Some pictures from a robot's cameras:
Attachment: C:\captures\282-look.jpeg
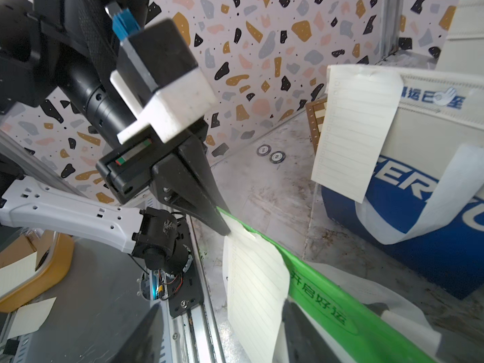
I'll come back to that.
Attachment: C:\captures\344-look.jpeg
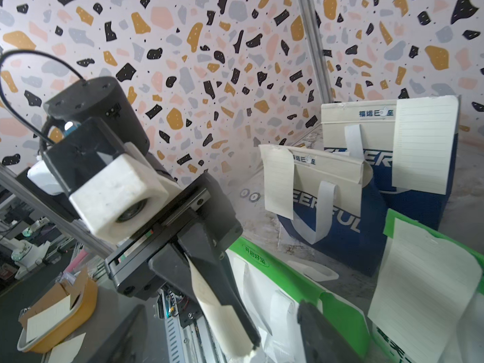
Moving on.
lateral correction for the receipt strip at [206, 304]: Left.
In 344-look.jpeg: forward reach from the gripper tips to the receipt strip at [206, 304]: 1.1 inches.
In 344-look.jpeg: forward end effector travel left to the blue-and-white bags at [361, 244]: 9.1 inches.
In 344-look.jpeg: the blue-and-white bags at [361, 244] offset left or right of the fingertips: Right by 8.7 inches.
